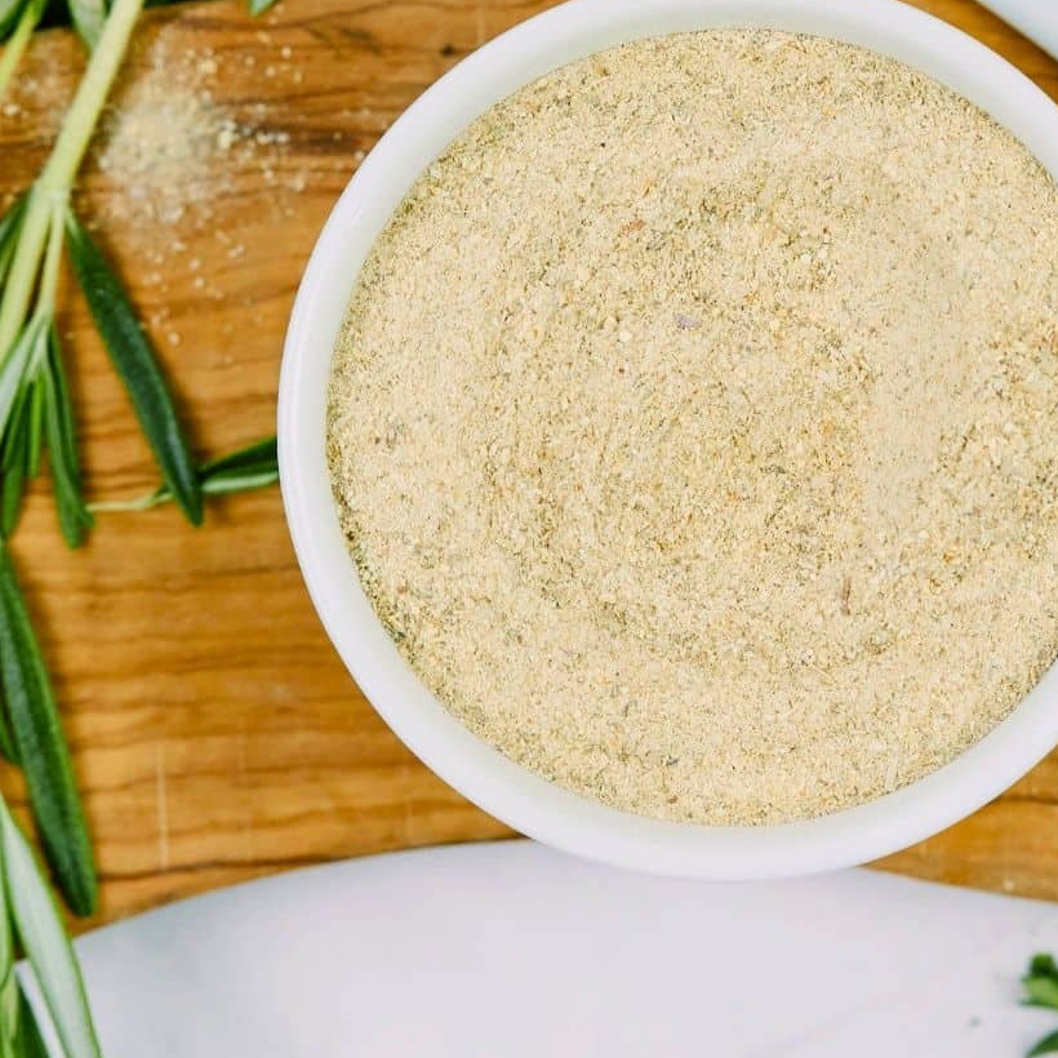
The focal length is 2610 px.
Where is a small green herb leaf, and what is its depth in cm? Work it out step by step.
Pixel: (134, 369)
Endpoints: (69, 214), (196, 520)
Size in pixels = √((196 - 69)² + (520 - 214)²) = 331 px
True size ≈ 3.1 cm
Distance = focal length × true size / size in pixels = 2610 × 3.1 / 331 = 24.4 cm
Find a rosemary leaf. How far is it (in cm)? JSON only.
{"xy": [40, 741], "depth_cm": 24.7}
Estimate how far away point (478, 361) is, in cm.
21.6
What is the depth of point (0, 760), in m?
0.252
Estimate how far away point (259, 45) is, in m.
0.247
